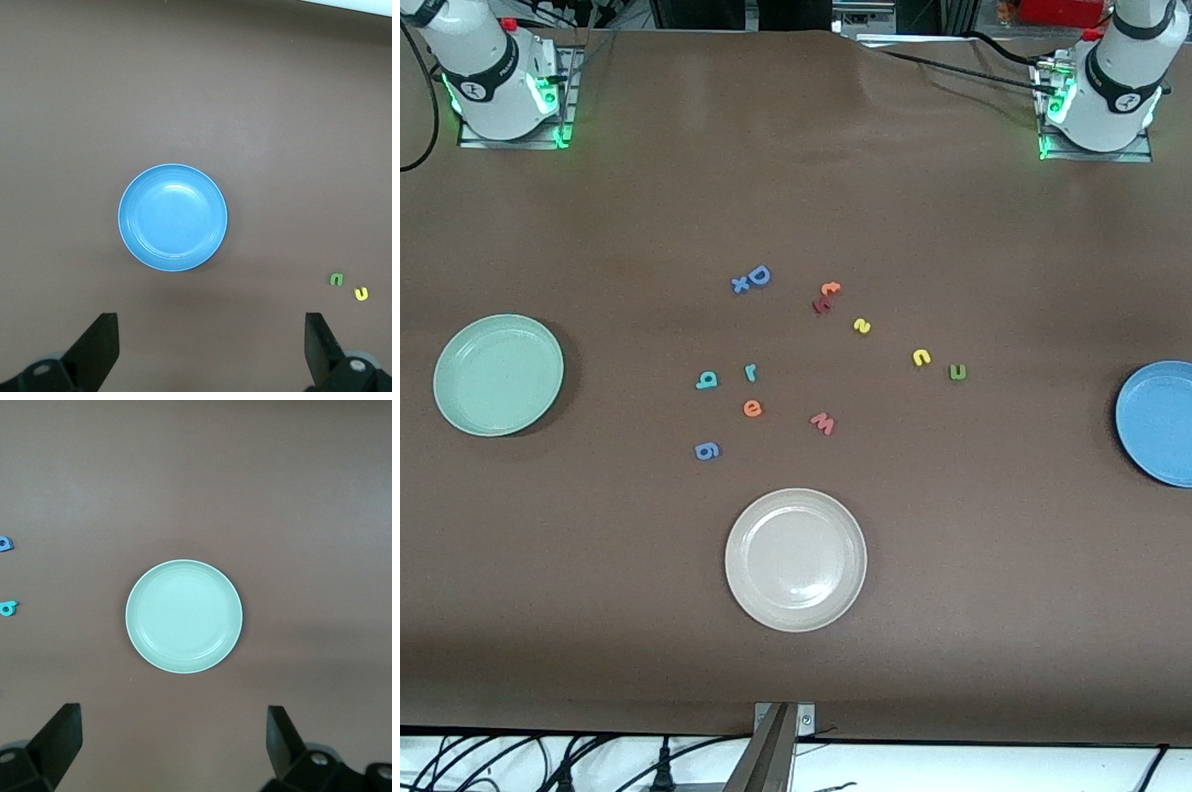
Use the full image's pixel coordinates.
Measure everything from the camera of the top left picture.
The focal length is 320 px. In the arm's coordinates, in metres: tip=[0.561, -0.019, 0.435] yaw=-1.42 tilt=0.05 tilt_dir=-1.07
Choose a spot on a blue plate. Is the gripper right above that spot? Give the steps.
Blue plate: pixel (173, 216)
Where the gripper would land: (216, 216)
Gap right in the image: about -0.081 m
Gap up in the image: about 0.001 m
Image right, in the arm's axes = (cos(yaw), sin(yaw)) = (cos(-1.42), sin(-1.42)) = (0.150, -0.989)
Image up, in the arm's axes = (-sin(yaw), cos(yaw)) = (0.989, 0.150)
Move = gap right * image right + gap up * image up = -0.081 * (0.150, -0.989) + 0.001 * (0.989, 0.150) = (-0.011, 0.080) m
Goal = tip + move = (0.561, -0.019) + (-0.011, 0.080) = (0.550, 0.061) m
Length of the move = sqrt((-0.011)^2 + 0.080^2) = 0.081 m
Lined up (within 0.02 m)? 0.081 >= 0.02, so no
